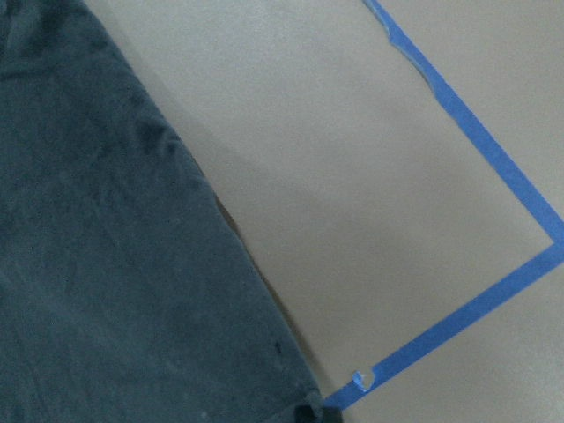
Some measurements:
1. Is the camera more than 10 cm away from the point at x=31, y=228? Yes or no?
Yes.
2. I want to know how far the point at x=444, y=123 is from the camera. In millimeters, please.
220 mm.
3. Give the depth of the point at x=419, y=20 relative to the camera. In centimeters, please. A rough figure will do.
23 cm.
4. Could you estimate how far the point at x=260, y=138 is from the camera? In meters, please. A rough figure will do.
0.24 m.
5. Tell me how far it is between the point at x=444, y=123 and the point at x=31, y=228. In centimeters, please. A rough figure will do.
25 cm.
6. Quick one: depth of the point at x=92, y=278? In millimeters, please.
236 mm.
